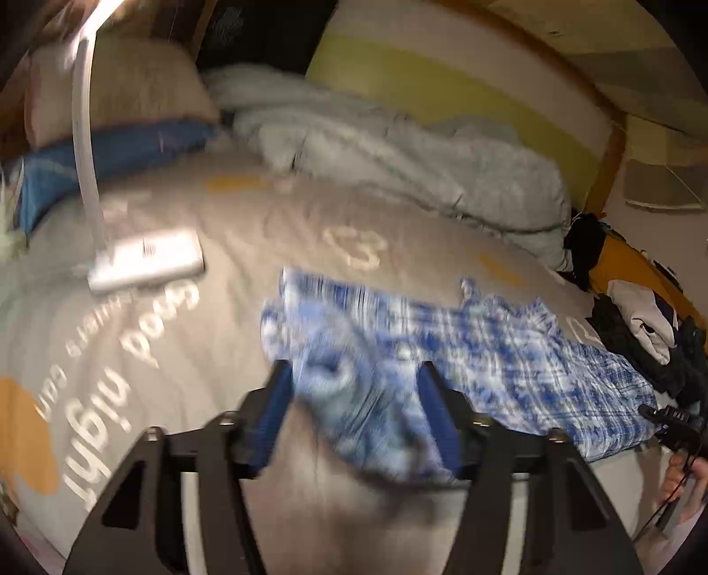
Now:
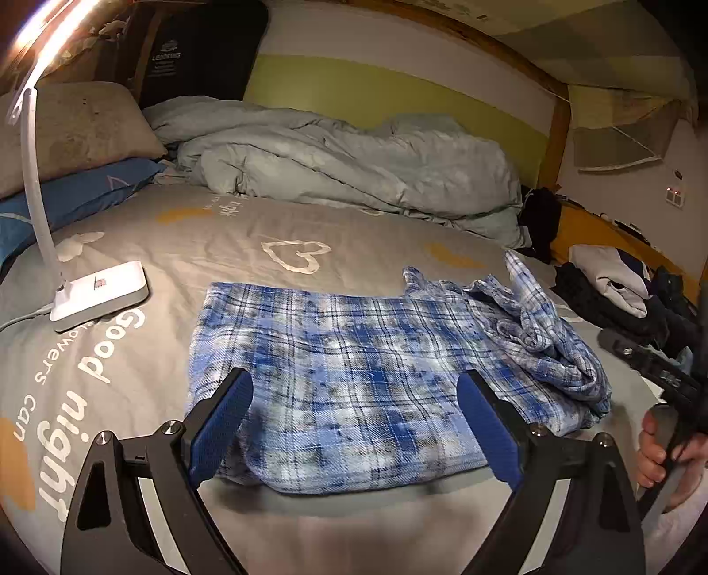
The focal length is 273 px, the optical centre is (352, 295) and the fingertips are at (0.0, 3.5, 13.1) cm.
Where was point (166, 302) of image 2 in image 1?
[223, 280]
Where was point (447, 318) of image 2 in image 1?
[505, 337]
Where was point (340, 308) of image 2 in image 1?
[409, 314]
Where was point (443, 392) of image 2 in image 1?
[496, 411]
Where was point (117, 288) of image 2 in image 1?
[169, 258]
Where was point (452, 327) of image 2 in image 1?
[508, 345]
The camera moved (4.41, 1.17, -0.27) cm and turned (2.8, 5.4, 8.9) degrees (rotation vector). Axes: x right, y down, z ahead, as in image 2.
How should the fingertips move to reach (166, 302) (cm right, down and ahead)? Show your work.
In image 1: (223, 280)
Lens distortion: too large to triangulate
Depth: about 23.7 cm
Right of the camera: about -19.4 cm
Down from the camera: about 0.7 cm
Offset = (right, down, depth) - fingertips = (-19.4, 0.7, 23.7) - (0.0, 3.5, 13.1) = (-19.4, -2.8, 10.6) cm
Between the fingers? no
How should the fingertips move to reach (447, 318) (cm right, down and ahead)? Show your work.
In image 1: (505, 337)
Lens distortion: too large to triangulate
Depth: about 27.5 cm
Right of the camera: about 10.0 cm
Down from the camera: about 2.4 cm
Offset = (right, down, depth) - fingertips = (10.0, 2.4, 27.5) - (0.0, 3.5, 13.1) = (10.0, -1.1, 14.4) cm
Between the fingers? no
